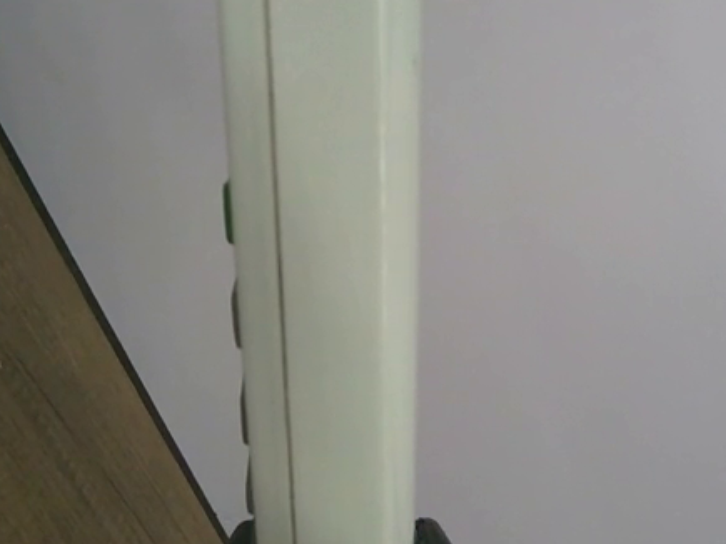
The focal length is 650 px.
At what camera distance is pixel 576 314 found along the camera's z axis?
0.45m

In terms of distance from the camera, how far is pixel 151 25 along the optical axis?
0.41 m

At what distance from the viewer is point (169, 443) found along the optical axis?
0.47m

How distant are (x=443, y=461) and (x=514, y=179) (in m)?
0.21

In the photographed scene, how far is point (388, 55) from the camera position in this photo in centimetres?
4.8

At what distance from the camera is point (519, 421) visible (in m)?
0.47

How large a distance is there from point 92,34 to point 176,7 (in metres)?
0.06

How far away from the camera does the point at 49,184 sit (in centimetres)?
44.0

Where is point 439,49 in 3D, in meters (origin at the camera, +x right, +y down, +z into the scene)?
(0.047, -0.136, 0.411)

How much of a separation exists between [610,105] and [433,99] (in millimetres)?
111

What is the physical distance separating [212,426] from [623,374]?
305 millimetres

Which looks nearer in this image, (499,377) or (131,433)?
(131,433)

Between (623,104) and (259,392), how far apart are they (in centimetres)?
41.6

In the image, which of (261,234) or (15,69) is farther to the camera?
(15,69)

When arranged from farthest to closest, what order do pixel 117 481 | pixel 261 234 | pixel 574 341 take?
pixel 574 341, pixel 117 481, pixel 261 234

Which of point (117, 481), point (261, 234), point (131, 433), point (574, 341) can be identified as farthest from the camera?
point (574, 341)

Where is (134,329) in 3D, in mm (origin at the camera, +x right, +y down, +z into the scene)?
(-165, 42, 466)

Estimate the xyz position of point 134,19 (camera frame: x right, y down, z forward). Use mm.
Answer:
(-141, -156, 413)

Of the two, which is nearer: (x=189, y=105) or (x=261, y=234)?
(x=261, y=234)

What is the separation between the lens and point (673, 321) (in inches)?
17.74

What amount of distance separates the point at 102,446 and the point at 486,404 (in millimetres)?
263

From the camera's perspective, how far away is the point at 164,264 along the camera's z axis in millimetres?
453

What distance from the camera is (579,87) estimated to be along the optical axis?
0.41 m
